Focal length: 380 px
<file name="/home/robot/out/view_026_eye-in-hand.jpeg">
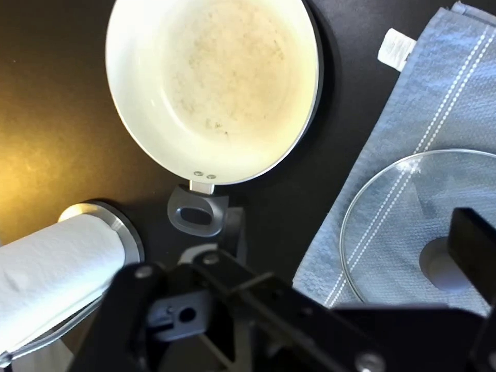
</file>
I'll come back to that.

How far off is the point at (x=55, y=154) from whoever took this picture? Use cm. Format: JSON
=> {"estimate_cm": 65.7}
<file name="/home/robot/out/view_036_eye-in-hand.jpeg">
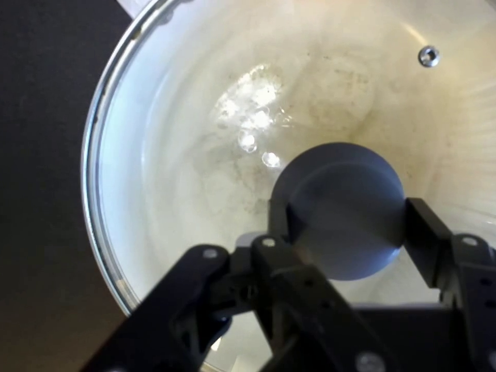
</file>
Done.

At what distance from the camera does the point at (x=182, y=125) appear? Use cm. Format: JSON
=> {"estimate_cm": 23.0}
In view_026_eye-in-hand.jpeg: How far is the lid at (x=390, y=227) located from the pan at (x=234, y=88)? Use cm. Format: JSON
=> {"estimate_cm": 27.2}
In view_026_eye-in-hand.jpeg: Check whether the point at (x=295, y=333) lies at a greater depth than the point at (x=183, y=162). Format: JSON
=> {"estimate": false}
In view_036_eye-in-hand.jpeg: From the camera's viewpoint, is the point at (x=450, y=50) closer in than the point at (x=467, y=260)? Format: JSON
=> {"estimate": false}
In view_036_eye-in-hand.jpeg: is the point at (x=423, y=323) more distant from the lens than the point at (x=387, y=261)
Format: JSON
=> {"estimate": false}
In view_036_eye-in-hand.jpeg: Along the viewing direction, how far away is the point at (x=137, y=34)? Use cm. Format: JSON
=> {"estimate_cm": 20.3}
